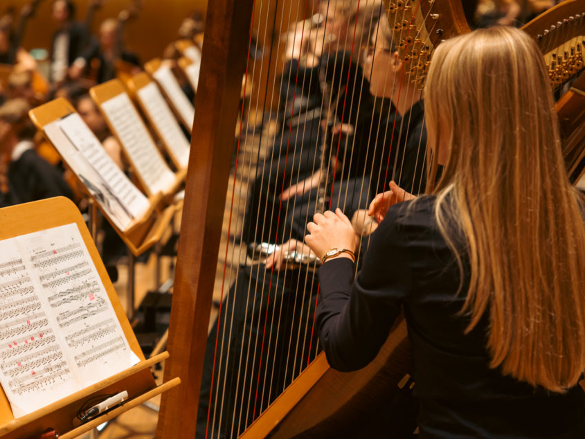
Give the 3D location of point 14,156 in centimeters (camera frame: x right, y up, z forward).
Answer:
(-133, 30, 292)

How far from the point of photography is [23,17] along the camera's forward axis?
6.21 m

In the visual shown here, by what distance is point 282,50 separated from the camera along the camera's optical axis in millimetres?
5519

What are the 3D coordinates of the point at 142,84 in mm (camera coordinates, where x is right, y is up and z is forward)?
(-732, 659, 2990)

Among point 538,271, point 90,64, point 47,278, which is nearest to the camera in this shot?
point 538,271

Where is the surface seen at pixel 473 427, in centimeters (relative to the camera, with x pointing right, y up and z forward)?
(29, -33, 98)

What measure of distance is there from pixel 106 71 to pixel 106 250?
9.96 feet

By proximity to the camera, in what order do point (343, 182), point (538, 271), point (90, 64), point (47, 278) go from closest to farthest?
point (538, 271) < point (47, 278) < point (343, 182) < point (90, 64)

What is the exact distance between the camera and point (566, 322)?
0.98 meters

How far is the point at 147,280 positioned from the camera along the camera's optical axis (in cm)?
367

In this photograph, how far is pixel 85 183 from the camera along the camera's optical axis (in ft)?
6.29

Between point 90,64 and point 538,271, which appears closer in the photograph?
point 538,271

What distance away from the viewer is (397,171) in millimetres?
1858

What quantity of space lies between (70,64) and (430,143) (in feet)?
21.4

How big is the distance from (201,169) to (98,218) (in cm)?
188

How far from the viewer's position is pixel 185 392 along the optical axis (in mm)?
1201

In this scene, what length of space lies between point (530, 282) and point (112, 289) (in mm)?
800

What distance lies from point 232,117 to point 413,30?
0.44 metres

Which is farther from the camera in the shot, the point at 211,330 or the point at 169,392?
the point at 211,330

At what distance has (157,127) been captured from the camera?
294 cm

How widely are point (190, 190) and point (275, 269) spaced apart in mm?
549

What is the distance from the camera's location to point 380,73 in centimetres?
158
